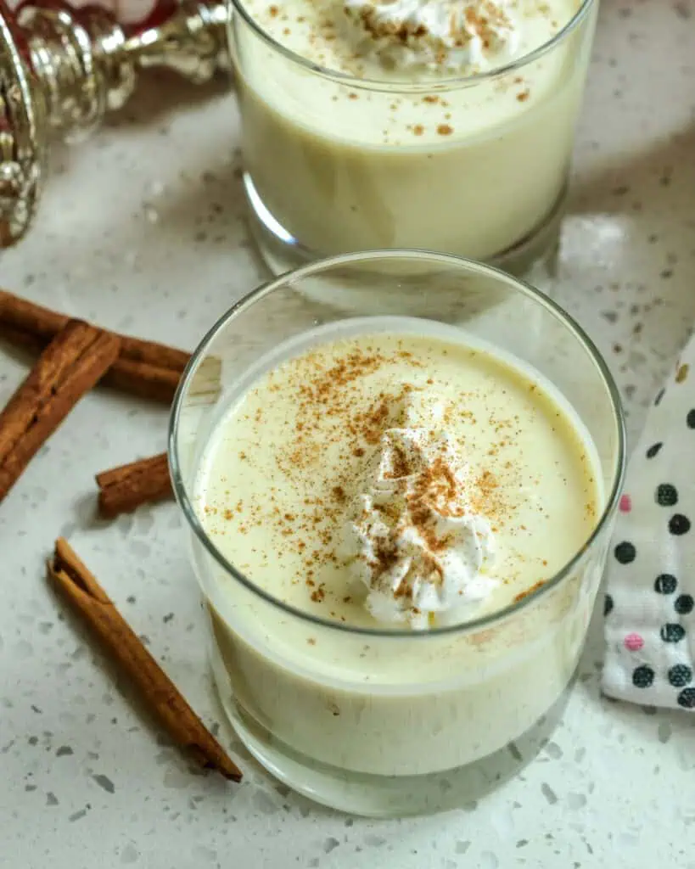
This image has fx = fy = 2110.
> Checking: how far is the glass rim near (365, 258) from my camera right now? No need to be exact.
43 centimeters
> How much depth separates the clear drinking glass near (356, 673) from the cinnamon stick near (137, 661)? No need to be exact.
7 centimeters
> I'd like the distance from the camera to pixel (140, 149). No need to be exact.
56 centimeters
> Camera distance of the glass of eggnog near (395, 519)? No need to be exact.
40 centimeters
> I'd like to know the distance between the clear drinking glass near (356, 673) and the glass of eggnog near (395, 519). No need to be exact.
3 centimeters
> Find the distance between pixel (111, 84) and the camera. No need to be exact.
55 centimeters
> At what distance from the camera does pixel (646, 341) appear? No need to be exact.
52 centimeters
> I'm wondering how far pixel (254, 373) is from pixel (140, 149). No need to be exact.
13 centimeters
